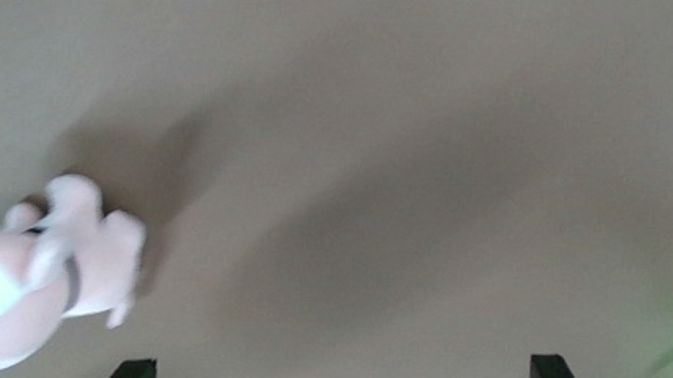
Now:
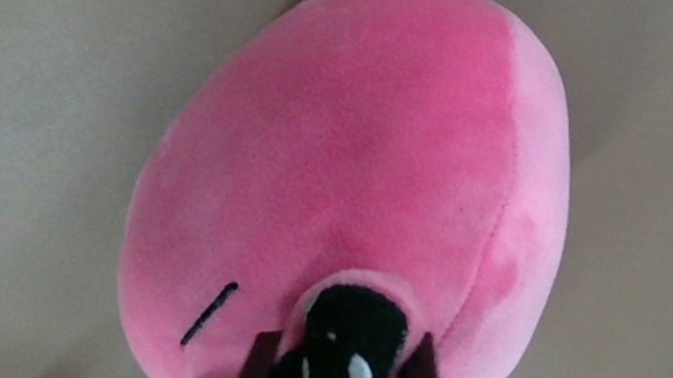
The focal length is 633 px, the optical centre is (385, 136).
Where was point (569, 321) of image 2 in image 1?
[531, 112]
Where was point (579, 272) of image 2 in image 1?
[539, 74]
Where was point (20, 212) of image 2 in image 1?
out of view
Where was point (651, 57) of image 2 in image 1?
out of view
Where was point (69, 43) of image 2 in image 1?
out of view
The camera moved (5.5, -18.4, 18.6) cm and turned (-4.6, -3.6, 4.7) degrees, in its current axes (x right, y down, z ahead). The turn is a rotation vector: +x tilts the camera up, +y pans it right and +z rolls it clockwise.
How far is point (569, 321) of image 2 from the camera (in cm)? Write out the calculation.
In image 1: (531, 112)
Lens distortion: small
Without the rotation = (531, 112) rotated by (4.6, 3.6, -4.7) degrees = (570, 46)
Disparity in y = 46 - 321 = -275 px
Pixels from centre = 46 - 136 = -90 px
Depth = (focal length × move down - pixels from centre × move ahead) / disparity = (633 × (-18.4) - (-90) × 18.6) / (-275) = (-11647.2 - (-1674)) / (-275) = -9973.2 / (-275) = 36.3 cm
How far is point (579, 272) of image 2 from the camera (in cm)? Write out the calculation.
In image 1: (539, 74)
Lens distortion: small
Without the rotation = (539, 74) rotated by (4.6, 3.6, -4.7) degrees = (576, 6)
Disparity in y = 6 - 272 = -266 px
Pixels from centre = 6 - 136 = -130 px
Depth = (focal length × move down - pixels from centre × move ahead) / disparity = (633 × (-18.4) - (-130) × 18.6) / (-266) = (-11647.2 - (-2418)) / (-266) = -9229.2 / (-266) = 34.7 cm
